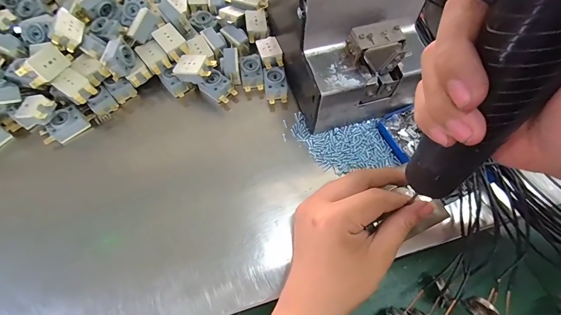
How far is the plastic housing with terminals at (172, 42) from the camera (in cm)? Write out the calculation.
Edge pixels: (162, 26), (186, 54)
Physical size ≈ 4.4 cm
Size in pixels = √((186 - 162)² + (54 - 26)²) = 37 px
Focal length ≈ 300 px
Depth = focal length · physical size / size in pixels = 300 · 4.4 / 37 = 35.7 cm
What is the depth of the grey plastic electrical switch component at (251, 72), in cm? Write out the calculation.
Edge pixels: (253, 53), (258, 90)
Physical size ≈ 4.5 cm
Size in pixels = √((258 - 253)² + (90 - 53)²) = 37 px
Depth = focal length · physical size / size in pixels = 300 · 4.5 / 37 = 36.5 cm
